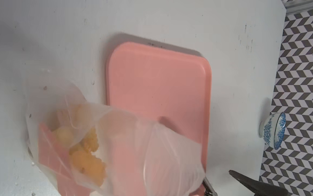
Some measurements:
Of the surface at (18, 134) and the surface at (221, 35), is the latter farther from the camera? Answer yes or no.
Answer:
yes
Of the surface at (119, 91) and the surface at (302, 125), is the latter farther from the camera? Answer yes or no.
Answer:
yes
Of the surface at (157, 35) and the surface at (274, 131), is the latter farther from the camera? Answer yes or no.
Answer:
yes
What depth does the camera see the surface at (287, 184) at? Answer in cm. Number only.
Answer:
69.0
How far apart, point to point, are the surface at (221, 35) and the surface at (302, 125)? Answer in cm. Number only.
Answer:
50.4
